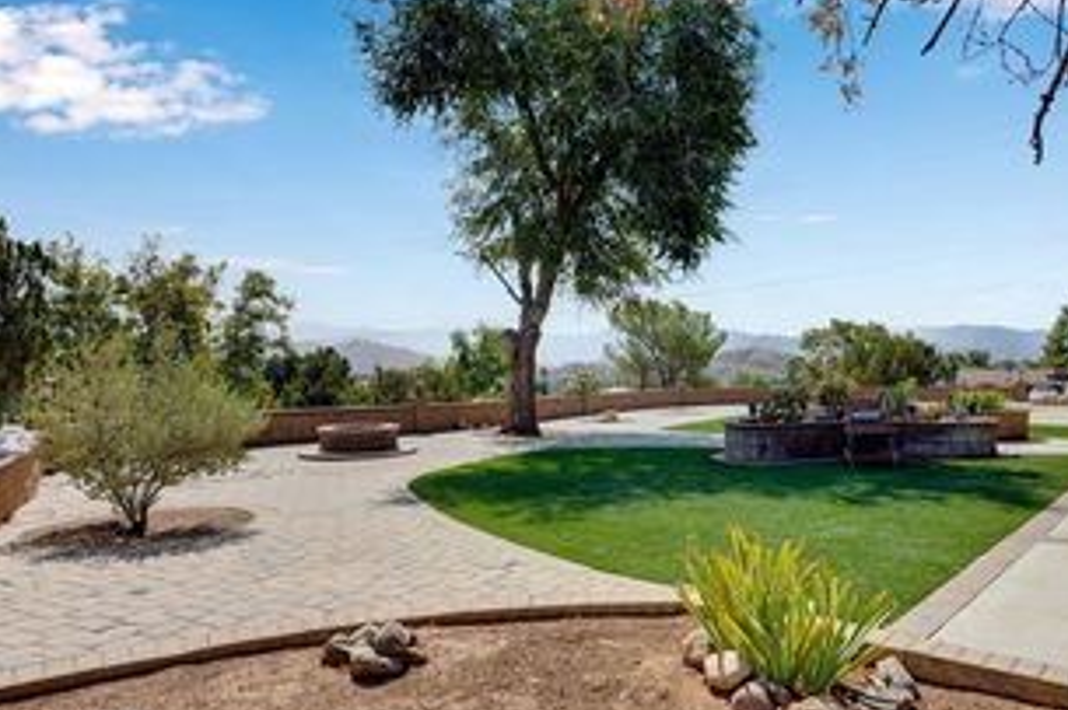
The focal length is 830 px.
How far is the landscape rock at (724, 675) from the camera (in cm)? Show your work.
Edges: (702, 672), (751, 672)
Real span ≈ 23.0 cm
Span in the image = 751 - 702 = 49 px
Depth = focal length × real span / span in the image = 830 × 23.0 / 49 = 389.6 cm
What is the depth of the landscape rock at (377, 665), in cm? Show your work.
Edges: (345, 666), (409, 666)
Real span ≈ 32.0 cm
Span in the image = 409 - 345 = 64 px
Depth = focal length × real span / span in the image = 830 × 32.0 / 64 = 415.0 cm
